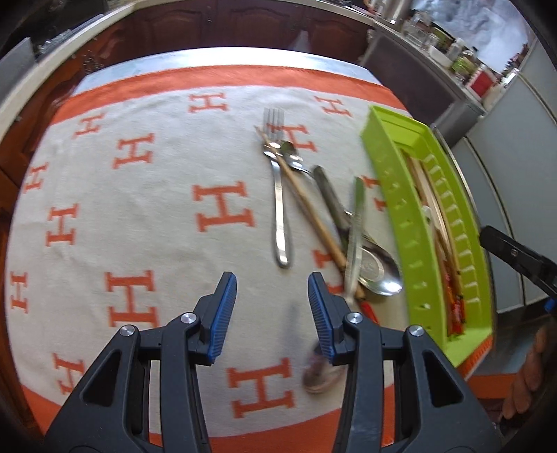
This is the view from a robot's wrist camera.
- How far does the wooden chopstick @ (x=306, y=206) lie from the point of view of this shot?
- 18.4 cm
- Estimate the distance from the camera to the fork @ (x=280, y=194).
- 18.8 cm
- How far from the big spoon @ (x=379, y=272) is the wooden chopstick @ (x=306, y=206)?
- 8.8 cm
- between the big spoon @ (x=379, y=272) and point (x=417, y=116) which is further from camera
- point (x=417, y=116)
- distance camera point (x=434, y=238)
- 18.8 cm
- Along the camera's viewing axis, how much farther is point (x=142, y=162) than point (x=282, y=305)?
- 2.8 cm
